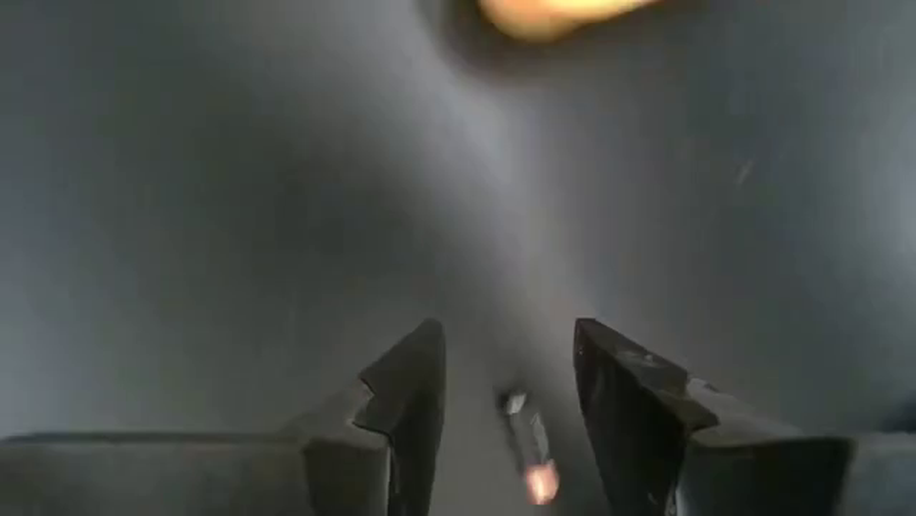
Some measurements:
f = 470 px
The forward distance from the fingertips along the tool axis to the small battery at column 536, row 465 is 0.08 meters.
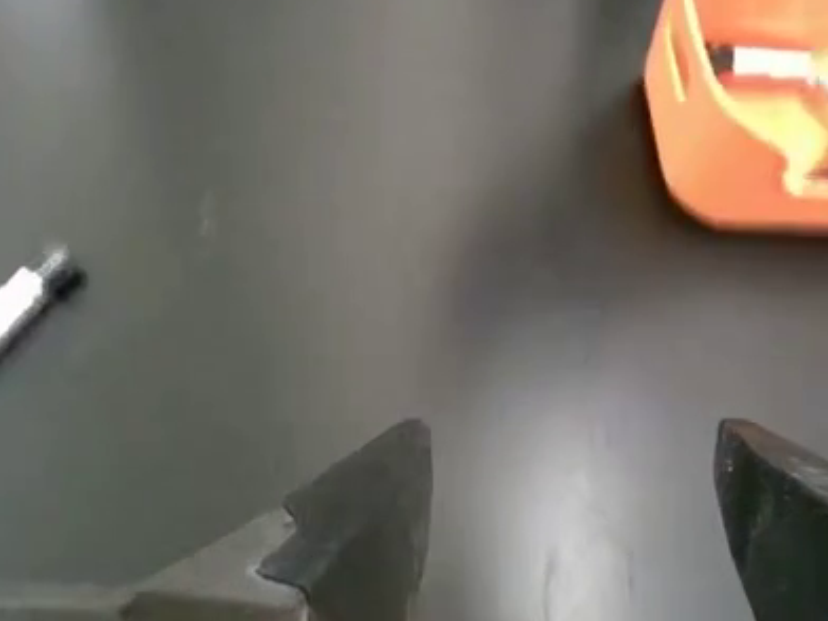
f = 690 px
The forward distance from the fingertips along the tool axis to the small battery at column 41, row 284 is 0.10 meters.
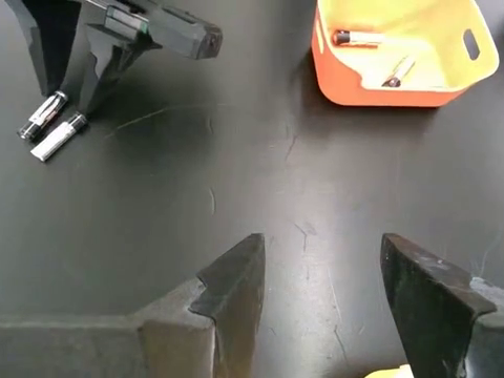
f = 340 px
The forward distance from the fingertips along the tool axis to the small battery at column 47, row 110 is 0.16 meters.
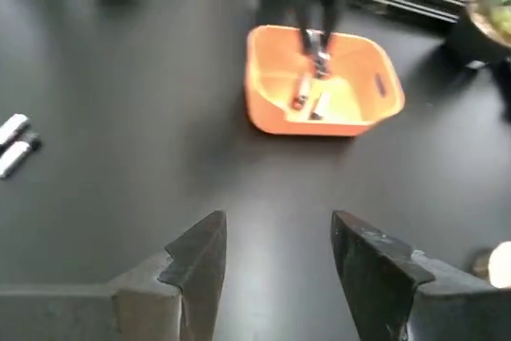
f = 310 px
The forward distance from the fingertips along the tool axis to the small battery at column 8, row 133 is 0.16 meters.
